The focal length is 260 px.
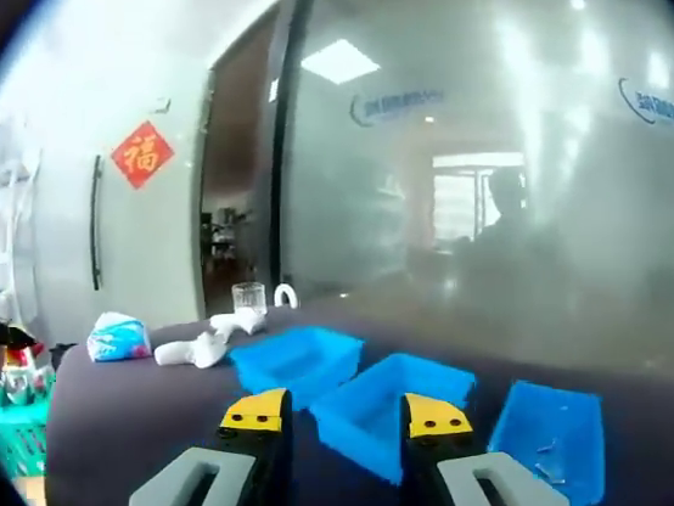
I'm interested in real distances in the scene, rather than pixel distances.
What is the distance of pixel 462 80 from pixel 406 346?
0.560m

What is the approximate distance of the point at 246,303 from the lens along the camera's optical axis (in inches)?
23.12

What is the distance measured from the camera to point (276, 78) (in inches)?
29.05

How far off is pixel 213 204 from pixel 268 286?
846 millimetres

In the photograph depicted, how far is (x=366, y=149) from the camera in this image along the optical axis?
1.893ft

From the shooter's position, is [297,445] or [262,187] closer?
[297,445]

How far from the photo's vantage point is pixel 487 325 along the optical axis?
1.375 feet

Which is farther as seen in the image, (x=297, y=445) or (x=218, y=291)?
(x=218, y=291)

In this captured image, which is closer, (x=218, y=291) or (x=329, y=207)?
(x=329, y=207)

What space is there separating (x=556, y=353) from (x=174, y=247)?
1.774m

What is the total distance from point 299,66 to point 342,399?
37.56 inches

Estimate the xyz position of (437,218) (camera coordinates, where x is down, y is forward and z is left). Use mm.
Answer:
(-71, 479, -196)

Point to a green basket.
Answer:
[3, 442]

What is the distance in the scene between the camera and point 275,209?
0.784 m

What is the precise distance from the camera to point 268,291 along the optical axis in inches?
31.85

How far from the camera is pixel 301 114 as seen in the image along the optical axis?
72.7cm

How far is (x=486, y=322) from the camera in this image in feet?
1.381

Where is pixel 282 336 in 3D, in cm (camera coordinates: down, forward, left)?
(13.0, 38.7, 8.7)
